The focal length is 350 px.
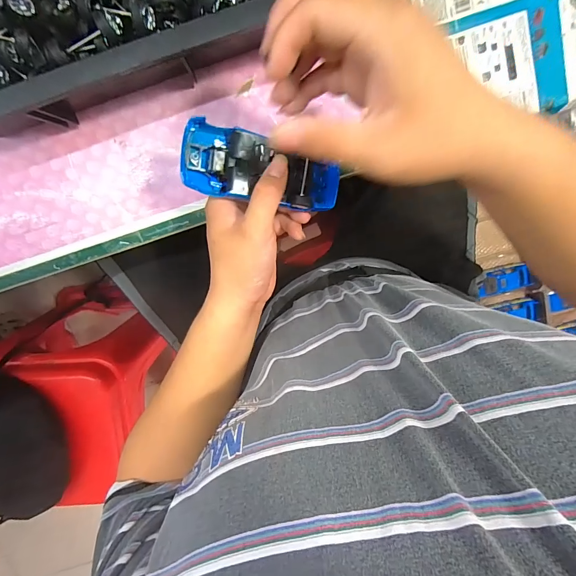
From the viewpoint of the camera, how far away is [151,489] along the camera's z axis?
1.043ft

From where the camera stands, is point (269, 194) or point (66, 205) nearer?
point (269, 194)

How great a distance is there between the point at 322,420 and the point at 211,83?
0.330 meters

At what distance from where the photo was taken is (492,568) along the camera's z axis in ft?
0.448

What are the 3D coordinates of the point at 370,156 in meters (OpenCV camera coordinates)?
(0.046, -0.072, 0.190)

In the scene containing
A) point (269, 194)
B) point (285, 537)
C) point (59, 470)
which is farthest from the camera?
point (59, 470)

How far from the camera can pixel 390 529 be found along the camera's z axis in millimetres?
162

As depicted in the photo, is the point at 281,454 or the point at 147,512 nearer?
the point at 281,454

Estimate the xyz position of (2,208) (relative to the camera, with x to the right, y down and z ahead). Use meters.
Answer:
(-0.300, -0.083, 0.362)

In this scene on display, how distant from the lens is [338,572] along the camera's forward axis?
0.157 meters

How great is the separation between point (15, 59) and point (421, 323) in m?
0.374

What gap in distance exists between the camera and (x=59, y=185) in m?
0.357

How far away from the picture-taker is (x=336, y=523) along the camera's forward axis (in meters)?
0.172

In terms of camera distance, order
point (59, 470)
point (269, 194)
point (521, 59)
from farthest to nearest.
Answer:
point (59, 470), point (521, 59), point (269, 194)

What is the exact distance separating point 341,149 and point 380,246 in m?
0.323

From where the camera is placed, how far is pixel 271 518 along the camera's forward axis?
0.182 meters

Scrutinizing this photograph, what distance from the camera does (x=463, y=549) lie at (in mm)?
146

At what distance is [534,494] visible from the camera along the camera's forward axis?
0.484 feet

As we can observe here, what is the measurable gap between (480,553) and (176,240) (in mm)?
451

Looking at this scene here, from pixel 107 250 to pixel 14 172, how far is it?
0.388 ft

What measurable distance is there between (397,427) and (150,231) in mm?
309

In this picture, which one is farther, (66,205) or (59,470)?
(59,470)

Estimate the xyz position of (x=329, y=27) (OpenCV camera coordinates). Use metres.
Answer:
(0.021, -0.130, 0.173)
